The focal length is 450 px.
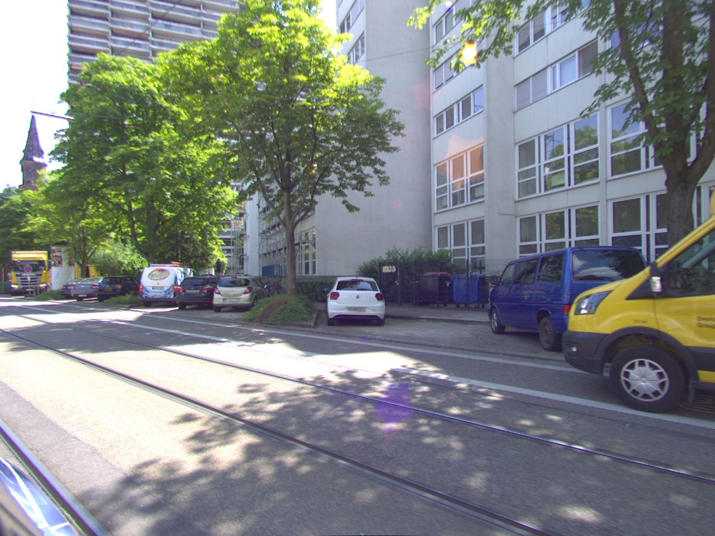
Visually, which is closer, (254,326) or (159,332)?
(159,332)

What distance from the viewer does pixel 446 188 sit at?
25890 millimetres

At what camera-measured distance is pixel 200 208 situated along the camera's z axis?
25.7 meters

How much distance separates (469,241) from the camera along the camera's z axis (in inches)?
937

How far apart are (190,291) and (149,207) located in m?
8.71

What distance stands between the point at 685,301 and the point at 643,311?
0.39 m

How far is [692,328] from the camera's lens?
14.2ft

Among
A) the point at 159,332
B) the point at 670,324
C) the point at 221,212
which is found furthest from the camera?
the point at 221,212

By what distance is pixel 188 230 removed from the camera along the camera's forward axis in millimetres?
28987

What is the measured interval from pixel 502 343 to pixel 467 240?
14850 millimetres

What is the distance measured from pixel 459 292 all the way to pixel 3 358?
13738mm

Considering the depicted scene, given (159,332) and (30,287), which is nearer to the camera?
(159,332)

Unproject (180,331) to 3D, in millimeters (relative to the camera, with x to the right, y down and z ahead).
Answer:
(-5123, 1801, 13219)

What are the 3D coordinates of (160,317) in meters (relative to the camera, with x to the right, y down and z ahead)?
(-7.94, 1.94, 18.41)

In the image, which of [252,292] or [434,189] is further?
[434,189]

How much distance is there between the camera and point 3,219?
46365 mm

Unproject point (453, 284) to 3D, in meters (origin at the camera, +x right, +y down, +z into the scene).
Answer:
(3.81, 0.63, 17.49)

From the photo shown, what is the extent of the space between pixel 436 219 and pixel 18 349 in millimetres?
21377

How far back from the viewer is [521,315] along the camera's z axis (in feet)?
31.2

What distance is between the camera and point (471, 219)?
2348 centimetres

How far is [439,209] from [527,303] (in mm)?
18755

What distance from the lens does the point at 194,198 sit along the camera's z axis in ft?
99.4

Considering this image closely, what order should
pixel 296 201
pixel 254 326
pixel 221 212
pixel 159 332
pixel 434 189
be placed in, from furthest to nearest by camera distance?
1. pixel 221 212
2. pixel 434 189
3. pixel 296 201
4. pixel 254 326
5. pixel 159 332
